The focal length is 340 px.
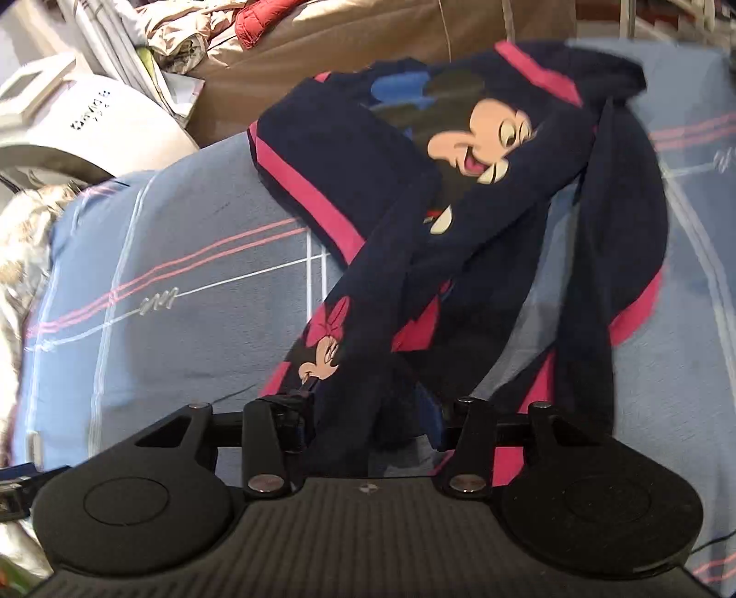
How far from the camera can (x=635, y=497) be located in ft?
0.139

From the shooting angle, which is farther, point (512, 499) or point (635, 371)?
point (635, 371)

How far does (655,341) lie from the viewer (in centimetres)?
18.6

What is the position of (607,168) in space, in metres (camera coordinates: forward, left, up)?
(0.214, -0.191, 0.111)

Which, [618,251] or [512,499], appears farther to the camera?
[618,251]

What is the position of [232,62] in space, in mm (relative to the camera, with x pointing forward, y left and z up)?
(792, 422, 737)

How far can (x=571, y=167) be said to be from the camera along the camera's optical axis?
0.226 meters

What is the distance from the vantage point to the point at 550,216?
223mm

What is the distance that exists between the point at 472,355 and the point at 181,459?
174 millimetres

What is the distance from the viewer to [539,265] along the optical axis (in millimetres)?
213

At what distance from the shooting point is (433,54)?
83.5 cm

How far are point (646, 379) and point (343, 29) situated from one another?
1.045m

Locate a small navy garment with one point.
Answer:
[386, 175]

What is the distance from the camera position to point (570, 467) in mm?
56

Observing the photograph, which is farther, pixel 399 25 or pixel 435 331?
pixel 399 25

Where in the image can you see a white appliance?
(87, 123)

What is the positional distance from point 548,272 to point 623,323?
0.222ft

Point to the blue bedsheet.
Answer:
[183,349]

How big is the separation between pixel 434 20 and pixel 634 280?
958 mm

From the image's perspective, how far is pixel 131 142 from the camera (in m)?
0.635
